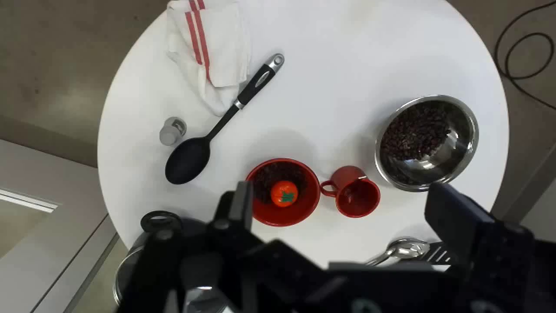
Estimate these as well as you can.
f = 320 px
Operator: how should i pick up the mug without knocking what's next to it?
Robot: Grip the mug by its rim or body on the side away from the bowl, since the handle points right at the bowl, and lift straight up.
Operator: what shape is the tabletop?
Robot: The tabletop is round.
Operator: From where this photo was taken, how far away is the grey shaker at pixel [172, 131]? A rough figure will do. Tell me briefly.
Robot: About 61 centimeters.
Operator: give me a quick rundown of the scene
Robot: Looking down at a table with kitchen items spread over it, including bowls, a mug, a big spoon and a striped cloth. Dark gripper parts block much of the bottom edge, with more metal utensils and a pot-like item partly hidden there. A cable lies on the floor at the upper right.
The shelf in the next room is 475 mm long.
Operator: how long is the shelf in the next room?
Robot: The shelf in the next room is 475 mm long.
